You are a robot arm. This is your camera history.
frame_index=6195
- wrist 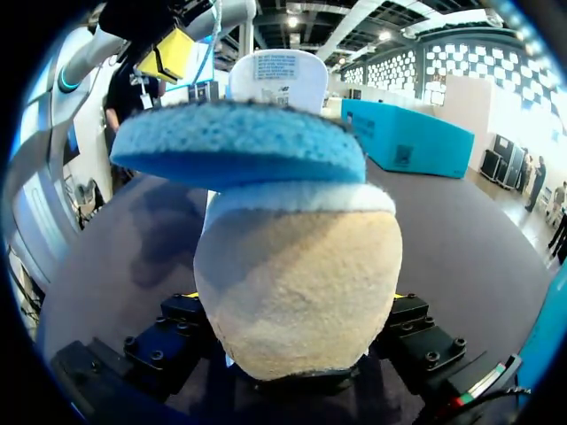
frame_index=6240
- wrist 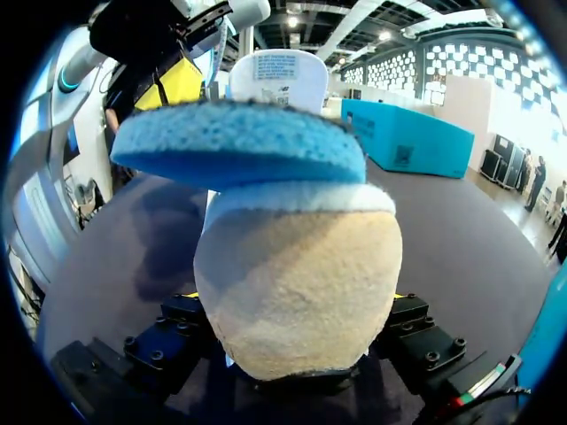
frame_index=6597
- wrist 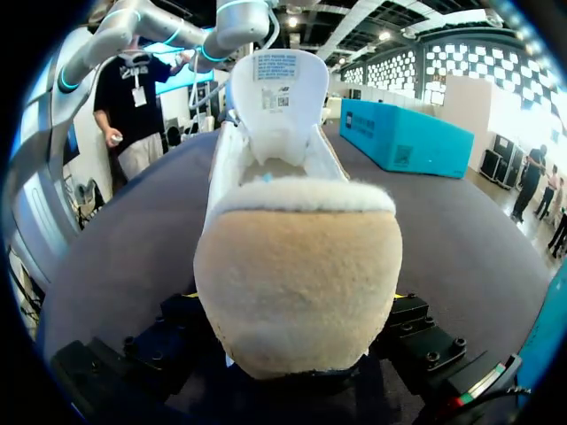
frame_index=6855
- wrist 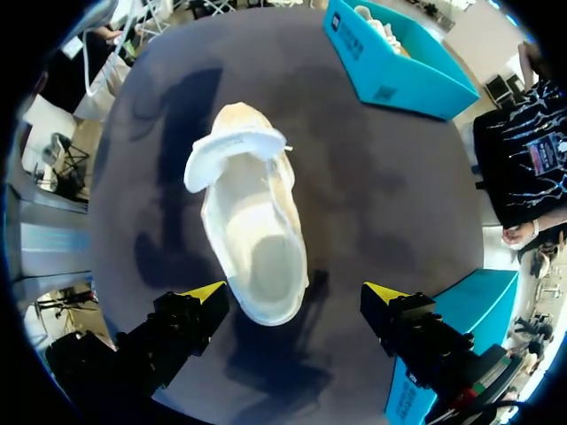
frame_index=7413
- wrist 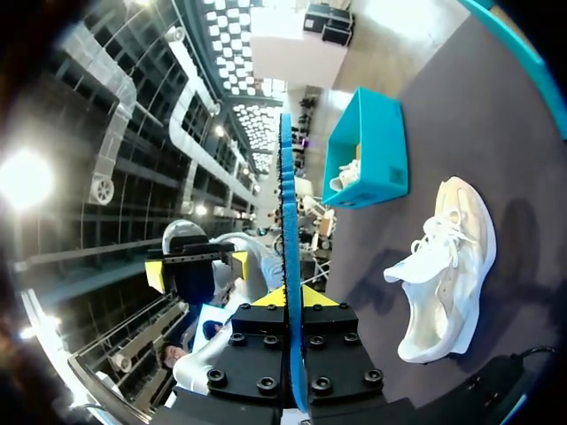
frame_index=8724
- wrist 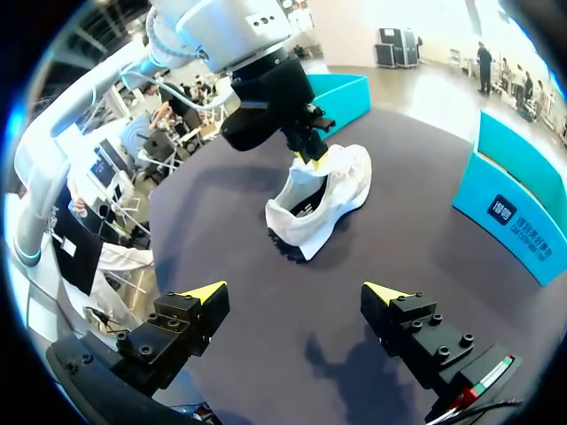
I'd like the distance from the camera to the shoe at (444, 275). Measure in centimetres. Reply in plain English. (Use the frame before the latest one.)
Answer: It's roughly 16 centimetres from the lens.
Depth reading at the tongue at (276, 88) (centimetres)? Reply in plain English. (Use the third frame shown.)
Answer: Around 12 centimetres.
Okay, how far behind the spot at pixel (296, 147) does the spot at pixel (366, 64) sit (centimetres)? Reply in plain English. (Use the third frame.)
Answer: Something like 462 centimetres.
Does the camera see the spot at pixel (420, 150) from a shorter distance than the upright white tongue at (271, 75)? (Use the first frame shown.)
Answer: no
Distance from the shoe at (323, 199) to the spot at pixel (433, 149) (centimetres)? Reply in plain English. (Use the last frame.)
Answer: Best guess: 40 centimetres.
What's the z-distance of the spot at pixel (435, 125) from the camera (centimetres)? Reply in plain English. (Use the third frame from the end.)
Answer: Somewhere near 32 centimetres.
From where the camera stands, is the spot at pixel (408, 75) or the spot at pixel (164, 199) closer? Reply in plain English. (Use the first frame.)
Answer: Should be the spot at pixel (164, 199).
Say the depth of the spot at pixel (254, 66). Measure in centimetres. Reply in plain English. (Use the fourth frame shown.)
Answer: It's about 30 centimetres away.
